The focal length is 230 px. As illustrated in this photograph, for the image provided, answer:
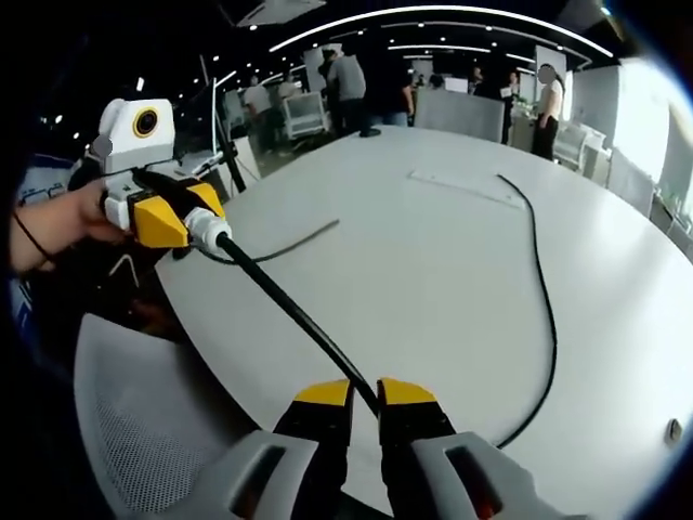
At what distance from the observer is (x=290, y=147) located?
11.934 ft

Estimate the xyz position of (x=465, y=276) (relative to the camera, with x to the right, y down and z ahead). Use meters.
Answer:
(0.154, 0.011, 0.301)

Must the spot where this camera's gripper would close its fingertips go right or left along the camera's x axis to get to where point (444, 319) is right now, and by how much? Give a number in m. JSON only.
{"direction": "right", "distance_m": 0.103}

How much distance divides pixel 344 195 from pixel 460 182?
29.0 centimetres

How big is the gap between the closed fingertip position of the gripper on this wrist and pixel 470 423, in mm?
150

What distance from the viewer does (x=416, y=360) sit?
23.1cm

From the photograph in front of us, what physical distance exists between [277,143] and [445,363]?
4467mm

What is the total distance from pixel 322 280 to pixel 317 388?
0.799ft

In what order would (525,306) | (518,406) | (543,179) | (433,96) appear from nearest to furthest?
1. (518,406)
2. (525,306)
3. (543,179)
4. (433,96)

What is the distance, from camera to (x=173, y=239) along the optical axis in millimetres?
97

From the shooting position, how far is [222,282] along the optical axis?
35.5cm

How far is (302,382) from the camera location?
0.741ft

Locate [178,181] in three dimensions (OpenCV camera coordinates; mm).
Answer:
(-136, -67, 125)

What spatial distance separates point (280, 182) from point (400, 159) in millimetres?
366

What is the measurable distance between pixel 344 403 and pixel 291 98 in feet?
10.029

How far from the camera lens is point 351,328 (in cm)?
26.9

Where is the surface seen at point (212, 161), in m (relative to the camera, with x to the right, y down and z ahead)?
(-0.408, -0.305, 0.504)

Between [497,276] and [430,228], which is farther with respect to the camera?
[430,228]

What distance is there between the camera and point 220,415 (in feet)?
0.697

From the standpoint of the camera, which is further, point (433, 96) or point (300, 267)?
point (433, 96)

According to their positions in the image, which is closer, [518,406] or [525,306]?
[518,406]

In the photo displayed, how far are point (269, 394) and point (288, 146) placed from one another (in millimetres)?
4302

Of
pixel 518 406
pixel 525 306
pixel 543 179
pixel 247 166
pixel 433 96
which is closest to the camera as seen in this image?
pixel 518 406

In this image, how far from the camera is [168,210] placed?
0.315 ft

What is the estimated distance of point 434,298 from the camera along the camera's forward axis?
283 mm

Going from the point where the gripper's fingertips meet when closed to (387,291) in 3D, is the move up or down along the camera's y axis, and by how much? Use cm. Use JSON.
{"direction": "up", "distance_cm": 3.2}

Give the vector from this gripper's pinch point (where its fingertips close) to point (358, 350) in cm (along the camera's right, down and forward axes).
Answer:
(-0.1, 3.0, 12.3)
